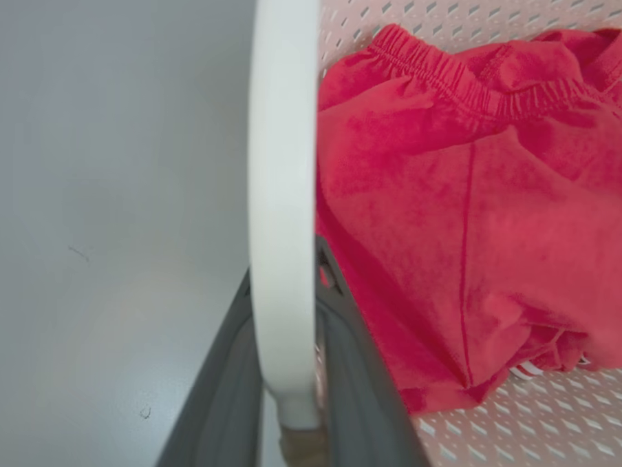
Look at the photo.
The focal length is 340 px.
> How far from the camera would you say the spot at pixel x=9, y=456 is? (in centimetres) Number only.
18.2
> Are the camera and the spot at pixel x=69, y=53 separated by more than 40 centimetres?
no
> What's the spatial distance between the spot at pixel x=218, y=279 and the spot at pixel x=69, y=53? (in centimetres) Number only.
15.5
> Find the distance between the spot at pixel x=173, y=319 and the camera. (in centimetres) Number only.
19.6
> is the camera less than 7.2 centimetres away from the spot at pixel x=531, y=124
no
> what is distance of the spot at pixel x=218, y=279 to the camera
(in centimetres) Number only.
19.9
